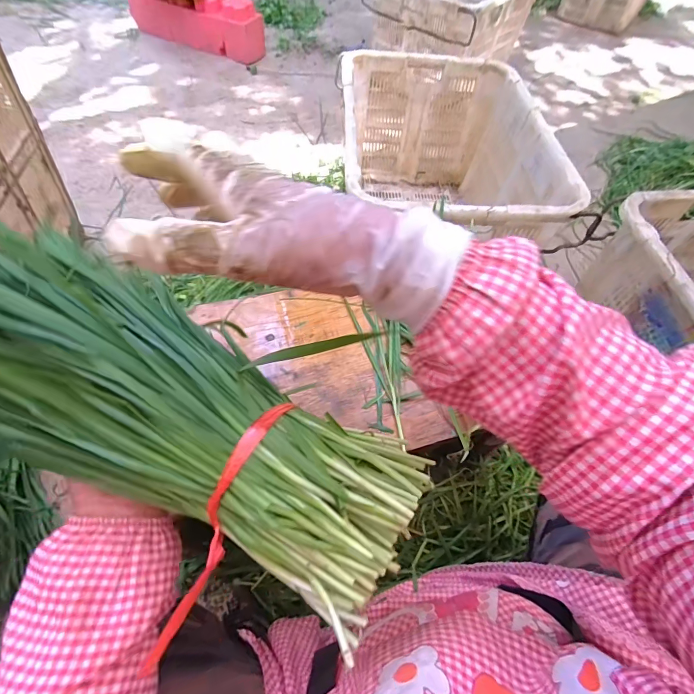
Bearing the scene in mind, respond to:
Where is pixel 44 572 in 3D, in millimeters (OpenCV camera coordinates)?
(-191, 143, 238)

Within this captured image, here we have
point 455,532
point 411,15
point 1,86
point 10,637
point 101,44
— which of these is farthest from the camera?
point 101,44

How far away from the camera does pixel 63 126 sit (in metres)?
1.23

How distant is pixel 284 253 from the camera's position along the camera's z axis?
0.17 metres

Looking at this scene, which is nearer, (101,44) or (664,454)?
(664,454)

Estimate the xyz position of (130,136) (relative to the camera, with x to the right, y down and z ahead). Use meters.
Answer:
(-0.704, -0.685, 1.229)

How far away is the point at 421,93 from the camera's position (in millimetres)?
1042

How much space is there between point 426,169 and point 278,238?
119.5 centimetres

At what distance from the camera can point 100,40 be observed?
4.908ft

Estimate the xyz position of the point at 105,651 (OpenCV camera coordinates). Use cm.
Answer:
(-14.3, 17.9, 22.2)

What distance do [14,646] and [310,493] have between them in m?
0.20

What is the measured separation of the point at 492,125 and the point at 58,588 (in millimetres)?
1262

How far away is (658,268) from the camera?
620 millimetres

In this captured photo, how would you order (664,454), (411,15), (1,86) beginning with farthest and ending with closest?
(411,15), (1,86), (664,454)

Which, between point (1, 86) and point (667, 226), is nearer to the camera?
point (1, 86)

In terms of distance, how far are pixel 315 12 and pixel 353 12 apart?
0.18m

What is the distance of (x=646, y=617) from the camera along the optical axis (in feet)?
0.67

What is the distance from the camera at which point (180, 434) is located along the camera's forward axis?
230mm

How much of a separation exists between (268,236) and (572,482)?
0.635 feet

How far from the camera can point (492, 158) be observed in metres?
1.05

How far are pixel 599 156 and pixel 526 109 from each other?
65.7cm

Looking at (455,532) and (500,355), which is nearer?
(500,355)

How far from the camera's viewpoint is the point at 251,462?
0.23m
